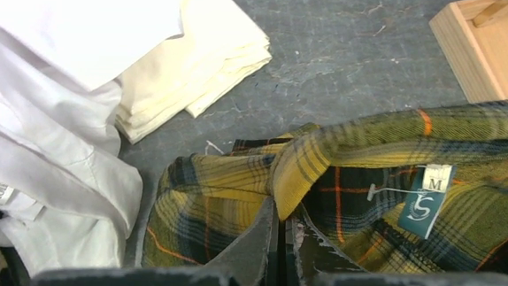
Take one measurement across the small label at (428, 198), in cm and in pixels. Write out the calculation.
Actual size ≈ 1.4 cm
Endpoints: (413, 192), (442, 204)
Size in pixels = √((442 - 413)² + (204 - 192)²) = 31 px
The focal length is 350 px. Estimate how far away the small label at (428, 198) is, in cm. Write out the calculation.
Distance = focal length · actual size / size in pixels = 350 · 1.4 / 31 = 15.8 cm
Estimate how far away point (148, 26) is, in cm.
32.6
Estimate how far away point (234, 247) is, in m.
0.09
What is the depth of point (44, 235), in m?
0.31
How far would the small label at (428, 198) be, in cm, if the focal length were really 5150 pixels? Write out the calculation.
Distance = focal length · actual size / size in pixels = 5150 · 1.4 / 31 = 232.6 cm
